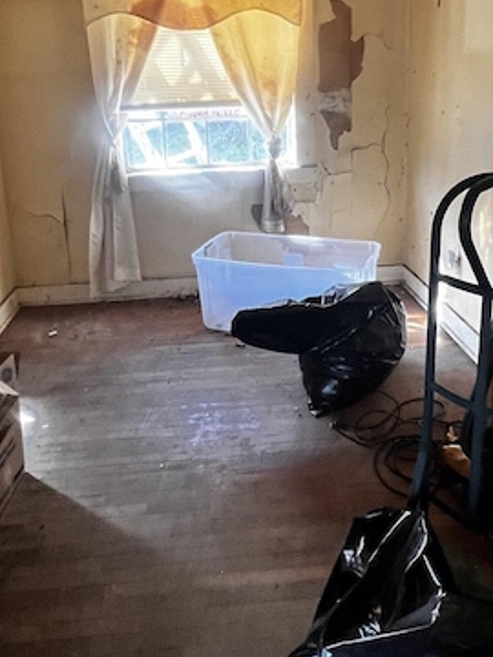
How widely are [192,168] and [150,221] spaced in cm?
43

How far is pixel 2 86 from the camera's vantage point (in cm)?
347

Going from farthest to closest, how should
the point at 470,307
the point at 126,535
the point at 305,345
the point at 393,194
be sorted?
the point at 393,194 → the point at 470,307 → the point at 305,345 → the point at 126,535

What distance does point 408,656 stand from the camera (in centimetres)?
117

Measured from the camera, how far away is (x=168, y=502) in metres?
2.25

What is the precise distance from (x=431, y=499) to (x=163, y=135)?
2595 mm

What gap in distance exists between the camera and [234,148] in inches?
148

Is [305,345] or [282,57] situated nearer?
[305,345]

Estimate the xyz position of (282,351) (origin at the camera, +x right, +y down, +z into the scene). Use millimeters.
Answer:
(152, 56, 2679)

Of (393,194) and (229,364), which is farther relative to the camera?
(393,194)

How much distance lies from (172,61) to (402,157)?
5.18ft

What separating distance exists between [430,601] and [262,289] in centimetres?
219

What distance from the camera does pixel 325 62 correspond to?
3.51 metres

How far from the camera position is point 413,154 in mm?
3708

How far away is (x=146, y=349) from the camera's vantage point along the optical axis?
338cm

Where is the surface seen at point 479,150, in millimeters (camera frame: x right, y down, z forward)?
(1121, -881, 2829)

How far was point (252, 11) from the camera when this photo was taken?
3319mm

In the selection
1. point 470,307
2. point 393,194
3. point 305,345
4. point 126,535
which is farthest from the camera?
point 393,194

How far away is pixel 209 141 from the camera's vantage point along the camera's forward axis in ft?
12.2

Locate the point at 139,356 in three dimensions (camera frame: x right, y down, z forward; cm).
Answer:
(-56, 10, 330)

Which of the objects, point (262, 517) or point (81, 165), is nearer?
point (262, 517)

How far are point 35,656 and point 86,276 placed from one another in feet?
8.31

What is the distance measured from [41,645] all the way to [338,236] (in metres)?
2.83
